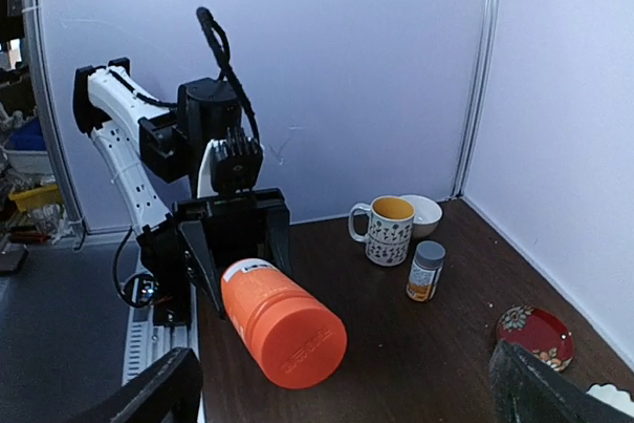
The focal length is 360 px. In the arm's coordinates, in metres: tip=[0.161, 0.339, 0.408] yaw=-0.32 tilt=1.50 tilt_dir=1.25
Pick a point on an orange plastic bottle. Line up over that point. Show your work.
Orange plastic bottle: at (291, 335)
Spot straight below the gripper: below the picture
Offset right in the picture ≈ -0.026 m
Offset up in the picture ≈ 0.059 m
Picture right, in the arm's axes = (cos(yaw), sin(yaw)) = (cos(-0.32), sin(-0.32)) = (0.949, -0.315)
Picture up, in the arm's axes = (-sin(yaw), cos(yaw)) = (0.315, 0.949)
Move = offset right × picture right + offset up × picture up = -0.026 × (0.949, -0.315) + 0.059 × (0.315, 0.949) = (-0.006, 0.064) m
Target = tip + move = (0.161, 0.339) + (-0.006, 0.064) = (0.155, 0.403) m
Distance to move = √((-0.006)² + 0.064²) = 0.064 m
Lined up before moving (within 0.02 m)? 0.064 ≥ 0.02, so no
